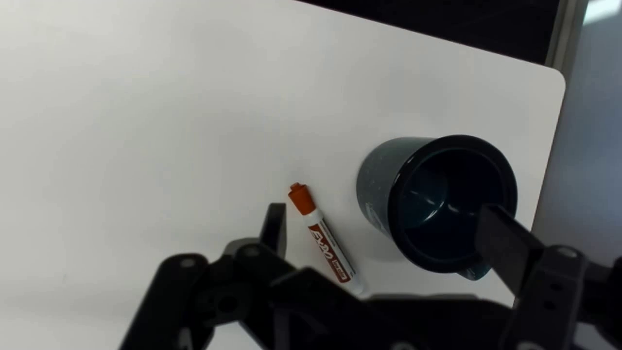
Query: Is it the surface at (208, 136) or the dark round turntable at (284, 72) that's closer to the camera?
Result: I don't see the dark round turntable anywhere in the frame.
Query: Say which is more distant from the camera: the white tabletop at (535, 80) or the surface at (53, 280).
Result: The white tabletop at (535, 80) is the more distant one.
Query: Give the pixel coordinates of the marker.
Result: (331, 245)
